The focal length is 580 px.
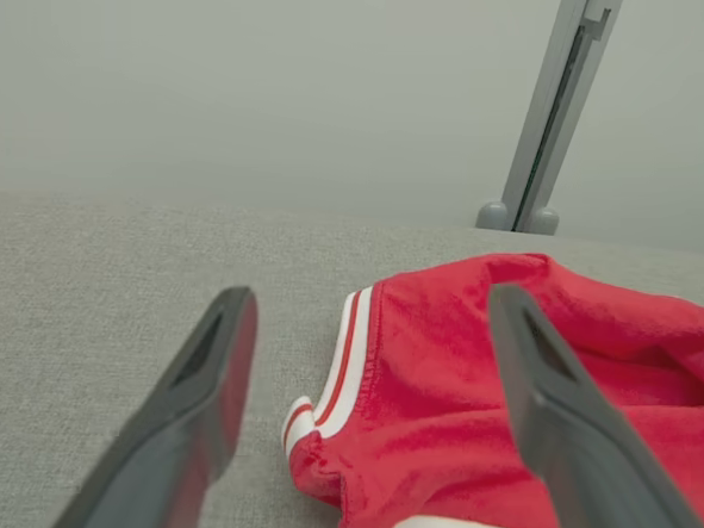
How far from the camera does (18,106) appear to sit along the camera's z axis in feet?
2.289

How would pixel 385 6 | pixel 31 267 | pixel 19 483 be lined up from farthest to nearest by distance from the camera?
pixel 385 6
pixel 31 267
pixel 19 483

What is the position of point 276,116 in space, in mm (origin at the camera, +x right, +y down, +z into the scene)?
(-90, -178, 706)

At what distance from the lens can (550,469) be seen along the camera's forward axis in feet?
0.251

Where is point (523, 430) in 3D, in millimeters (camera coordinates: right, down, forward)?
(25, 24, 83)

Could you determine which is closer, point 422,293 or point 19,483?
point 19,483

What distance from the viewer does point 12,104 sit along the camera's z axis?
27.41 inches

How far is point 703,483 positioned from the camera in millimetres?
230

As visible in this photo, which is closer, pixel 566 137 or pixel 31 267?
pixel 31 267

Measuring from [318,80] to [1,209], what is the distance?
38.0cm

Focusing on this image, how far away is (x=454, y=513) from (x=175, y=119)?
614mm

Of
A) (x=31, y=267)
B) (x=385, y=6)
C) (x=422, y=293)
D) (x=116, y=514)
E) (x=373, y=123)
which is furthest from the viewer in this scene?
(x=373, y=123)

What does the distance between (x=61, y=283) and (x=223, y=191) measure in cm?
43.1

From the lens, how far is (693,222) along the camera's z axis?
783 mm

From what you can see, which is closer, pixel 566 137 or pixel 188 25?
pixel 188 25

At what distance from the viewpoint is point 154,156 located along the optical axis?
0.734 metres

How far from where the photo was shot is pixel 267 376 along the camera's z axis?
285 mm

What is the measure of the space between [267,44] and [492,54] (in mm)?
258

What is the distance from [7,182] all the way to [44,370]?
576 millimetres

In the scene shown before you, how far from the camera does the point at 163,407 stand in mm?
79

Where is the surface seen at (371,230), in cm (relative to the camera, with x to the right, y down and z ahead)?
(1.4, -2.5, 43.6)

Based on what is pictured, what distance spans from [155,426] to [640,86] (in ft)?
2.460

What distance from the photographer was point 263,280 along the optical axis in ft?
1.170
